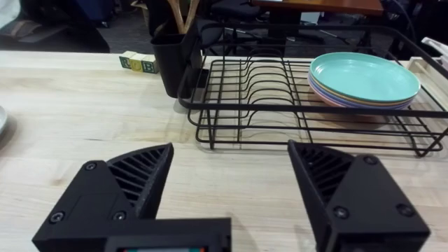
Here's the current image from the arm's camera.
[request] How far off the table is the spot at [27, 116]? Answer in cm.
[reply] It's 0.0 cm up.
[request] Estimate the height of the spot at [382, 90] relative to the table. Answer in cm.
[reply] Its height is 4.7 cm.
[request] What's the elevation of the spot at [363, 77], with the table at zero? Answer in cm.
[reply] Its height is 4.4 cm.
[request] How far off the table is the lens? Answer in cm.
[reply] The camera is at 28.8 cm.
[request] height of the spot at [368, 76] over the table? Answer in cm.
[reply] It's 4.6 cm up.
